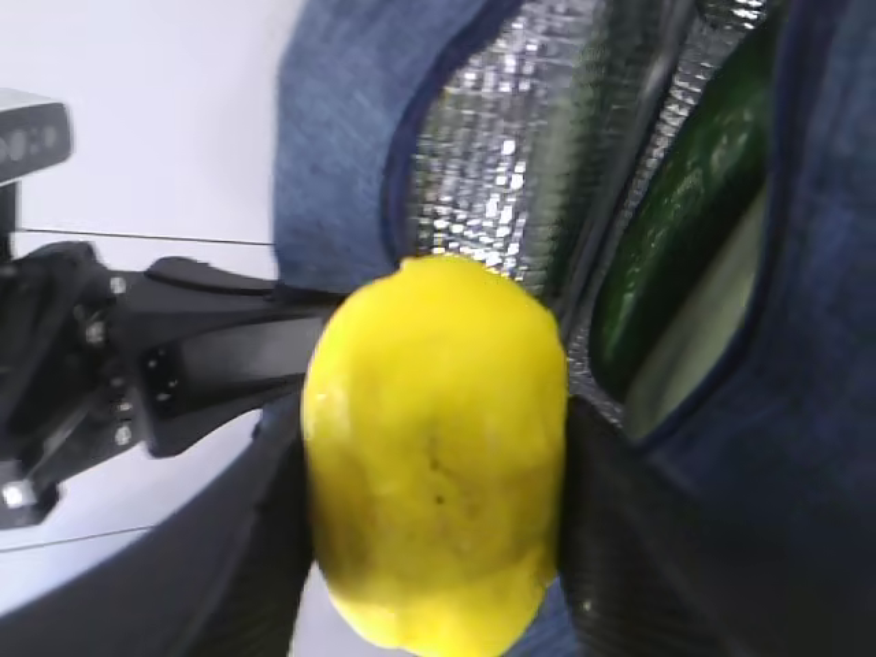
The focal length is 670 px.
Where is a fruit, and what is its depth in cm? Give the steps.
Location: (434, 451)
Opposite edges: (305, 455), (565, 455)
Span in pixels = 565 − 305 = 260 px
True span ≈ 4.0 cm
Depth = focal length × true span ÷ span in pixels = 670 × 4.0 ÷ 260 = 10.3 cm
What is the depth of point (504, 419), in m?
0.095
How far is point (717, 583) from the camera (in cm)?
6.7
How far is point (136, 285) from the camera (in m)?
0.199
